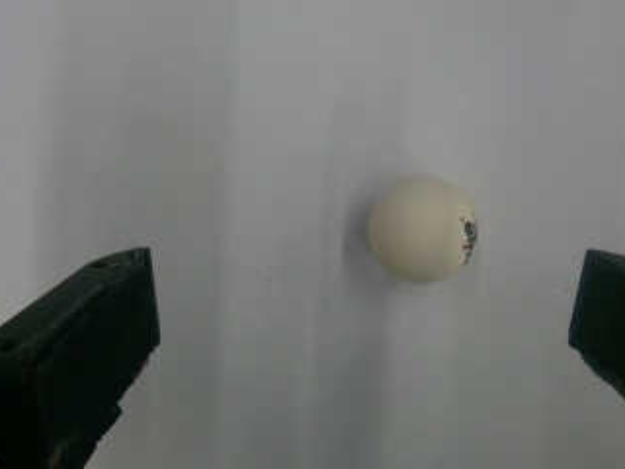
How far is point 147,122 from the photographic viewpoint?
0.193 metres

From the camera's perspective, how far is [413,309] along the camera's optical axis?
184 mm

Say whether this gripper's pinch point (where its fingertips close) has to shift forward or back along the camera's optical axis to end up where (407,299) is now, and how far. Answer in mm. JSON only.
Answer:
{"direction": "forward", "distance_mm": 71}

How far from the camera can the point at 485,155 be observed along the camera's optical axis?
7.01 inches

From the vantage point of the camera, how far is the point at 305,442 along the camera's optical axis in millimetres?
191

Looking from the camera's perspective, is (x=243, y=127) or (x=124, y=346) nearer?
(x=124, y=346)

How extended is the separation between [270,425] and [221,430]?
23mm

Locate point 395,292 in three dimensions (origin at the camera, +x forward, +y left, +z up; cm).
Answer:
(18.4, -3.6, -2.5)

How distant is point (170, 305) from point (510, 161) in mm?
162

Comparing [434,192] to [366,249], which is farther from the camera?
[366,249]

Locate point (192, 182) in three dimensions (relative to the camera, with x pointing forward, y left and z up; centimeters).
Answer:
(19.1, 5.4, 2.3)

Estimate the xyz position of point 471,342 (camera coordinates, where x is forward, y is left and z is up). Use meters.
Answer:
(0.181, -0.069, -0.047)

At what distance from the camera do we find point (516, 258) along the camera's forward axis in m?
0.178

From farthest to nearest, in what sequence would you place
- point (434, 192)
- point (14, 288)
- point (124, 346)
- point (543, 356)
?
1. point (14, 288)
2. point (543, 356)
3. point (434, 192)
4. point (124, 346)

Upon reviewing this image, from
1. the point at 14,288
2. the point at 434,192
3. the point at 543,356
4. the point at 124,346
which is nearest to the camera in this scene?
the point at 124,346

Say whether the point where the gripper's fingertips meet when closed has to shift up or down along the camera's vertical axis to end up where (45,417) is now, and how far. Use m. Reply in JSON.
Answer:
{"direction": "down", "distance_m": 0.017}

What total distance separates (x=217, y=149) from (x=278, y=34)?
0.186 ft

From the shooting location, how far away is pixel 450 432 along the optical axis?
7.23 inches

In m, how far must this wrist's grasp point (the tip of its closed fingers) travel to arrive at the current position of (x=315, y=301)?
0.079

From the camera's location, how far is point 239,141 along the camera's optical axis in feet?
0.619

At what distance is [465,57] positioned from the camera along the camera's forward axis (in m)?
0.178

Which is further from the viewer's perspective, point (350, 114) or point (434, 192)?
point (350, 114)

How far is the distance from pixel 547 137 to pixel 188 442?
0.209 meters

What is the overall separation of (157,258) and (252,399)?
3.03 inches

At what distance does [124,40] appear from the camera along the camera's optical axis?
19.2cm

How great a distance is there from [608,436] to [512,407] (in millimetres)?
43

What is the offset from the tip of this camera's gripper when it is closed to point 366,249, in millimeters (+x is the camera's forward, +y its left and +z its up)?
(72, -10, 1)
